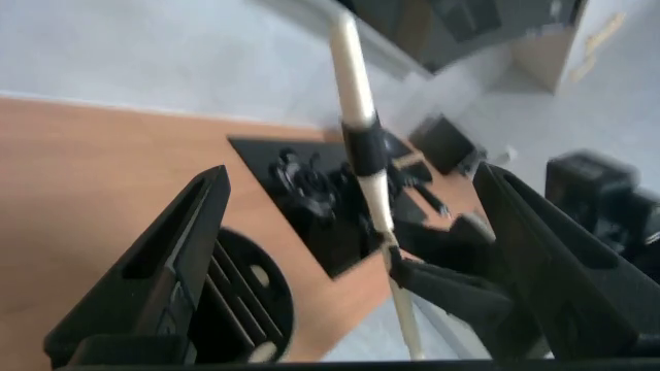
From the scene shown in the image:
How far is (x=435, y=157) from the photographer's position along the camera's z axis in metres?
1.678

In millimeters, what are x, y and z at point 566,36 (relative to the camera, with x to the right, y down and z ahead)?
(824, -530, 1159)

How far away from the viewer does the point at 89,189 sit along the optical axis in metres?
0.438

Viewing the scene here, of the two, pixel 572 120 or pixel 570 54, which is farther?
pixel 572 120

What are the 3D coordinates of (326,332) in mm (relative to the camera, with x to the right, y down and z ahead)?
(-2, 222, 531)

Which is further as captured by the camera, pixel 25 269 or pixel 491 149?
pixel 491 149

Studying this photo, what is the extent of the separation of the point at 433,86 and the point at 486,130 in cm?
80.7

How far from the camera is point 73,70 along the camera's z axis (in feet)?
1.596

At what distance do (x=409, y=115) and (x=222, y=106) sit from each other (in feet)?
2.980

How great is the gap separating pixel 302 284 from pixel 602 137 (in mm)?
1854

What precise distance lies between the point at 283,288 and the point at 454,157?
1.504 meters

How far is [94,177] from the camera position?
453mm

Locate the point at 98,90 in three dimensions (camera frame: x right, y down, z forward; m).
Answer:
(-0.359, -0.157, 0.530)

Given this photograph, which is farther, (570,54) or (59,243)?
(570,54)

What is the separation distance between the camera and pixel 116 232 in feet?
1.387

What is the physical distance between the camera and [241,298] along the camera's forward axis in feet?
0.938

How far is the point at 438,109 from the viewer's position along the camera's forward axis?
5.192 ft

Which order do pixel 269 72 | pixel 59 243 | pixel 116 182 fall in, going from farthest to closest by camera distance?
pixel 269 72 → pixel 116 182 → pixel 59 243

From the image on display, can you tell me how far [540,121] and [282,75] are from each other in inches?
64.42

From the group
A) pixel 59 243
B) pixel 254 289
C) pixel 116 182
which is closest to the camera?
pixel 254 289

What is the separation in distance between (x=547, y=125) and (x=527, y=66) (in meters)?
0.331

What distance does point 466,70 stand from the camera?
1465 millimetres

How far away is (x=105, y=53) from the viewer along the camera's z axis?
49.5 cm
